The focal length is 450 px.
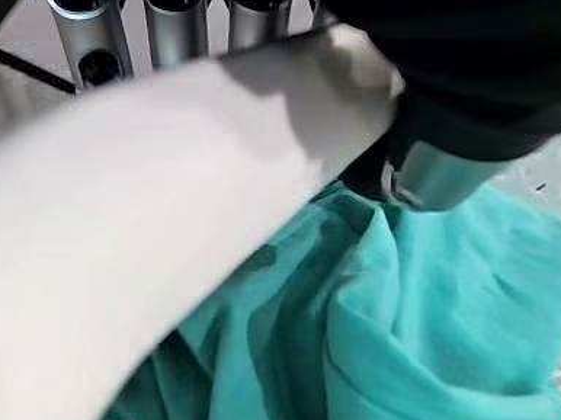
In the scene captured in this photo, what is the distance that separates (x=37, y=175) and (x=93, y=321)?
0.022m

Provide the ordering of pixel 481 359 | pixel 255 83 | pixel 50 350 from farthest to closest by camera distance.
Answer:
pixel 481 359
pixel 255 83
pixel 50 350

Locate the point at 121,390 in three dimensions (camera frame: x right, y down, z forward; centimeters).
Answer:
(-4.8, 5.4, 13.6)

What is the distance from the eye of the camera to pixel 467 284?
159mm

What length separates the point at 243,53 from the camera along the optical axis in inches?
3.23

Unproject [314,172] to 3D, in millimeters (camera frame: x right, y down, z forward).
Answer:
(6, -7, 87)

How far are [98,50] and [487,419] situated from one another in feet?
0.452

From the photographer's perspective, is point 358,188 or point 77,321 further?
point 358,188

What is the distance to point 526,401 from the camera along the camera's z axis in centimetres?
13.7

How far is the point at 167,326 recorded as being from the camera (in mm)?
73

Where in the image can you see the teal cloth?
(412, 361)

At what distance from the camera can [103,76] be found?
107 mm

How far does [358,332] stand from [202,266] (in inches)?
2.65

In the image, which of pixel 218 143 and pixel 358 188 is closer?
pixel 218 143

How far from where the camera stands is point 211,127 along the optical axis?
0.073 metres

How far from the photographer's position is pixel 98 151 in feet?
0.211

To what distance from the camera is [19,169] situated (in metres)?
0.060

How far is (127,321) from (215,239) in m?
0.019
